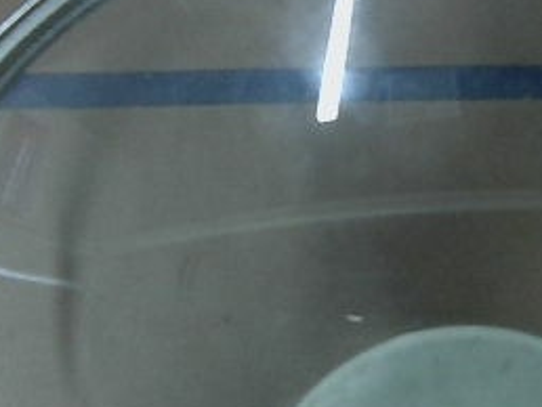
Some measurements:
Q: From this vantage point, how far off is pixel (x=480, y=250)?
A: It's roughly 27.9 cm from the lens.
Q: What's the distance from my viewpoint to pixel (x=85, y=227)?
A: It's 28.5 cm away.
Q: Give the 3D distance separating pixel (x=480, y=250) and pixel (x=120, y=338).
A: That's roughly 10.7 cm.
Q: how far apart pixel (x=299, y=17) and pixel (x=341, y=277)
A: My estimate is 7.6 cm.
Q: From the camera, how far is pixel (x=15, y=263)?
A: The depth is 28.7 cm.
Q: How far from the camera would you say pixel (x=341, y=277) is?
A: Estimated at 28.2 cm.
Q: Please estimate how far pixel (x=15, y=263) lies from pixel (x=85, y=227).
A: I get 2.2 cm.
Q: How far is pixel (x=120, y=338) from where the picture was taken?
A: Approximately 28.7 cm.
